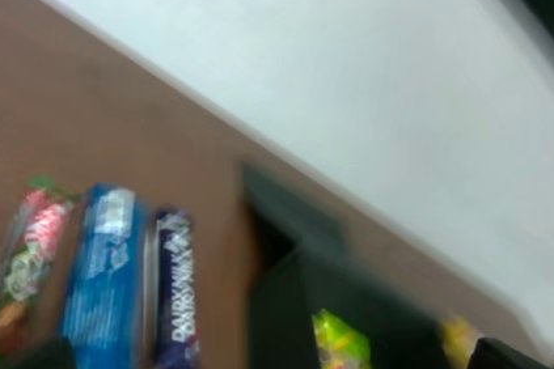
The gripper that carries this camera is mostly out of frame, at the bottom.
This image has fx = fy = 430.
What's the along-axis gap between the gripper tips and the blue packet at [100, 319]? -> 11.2cm.
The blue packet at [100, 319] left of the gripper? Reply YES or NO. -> YES.
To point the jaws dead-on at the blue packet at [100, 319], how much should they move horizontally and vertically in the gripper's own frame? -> Left by 9.2cm, down by 8.6cm.
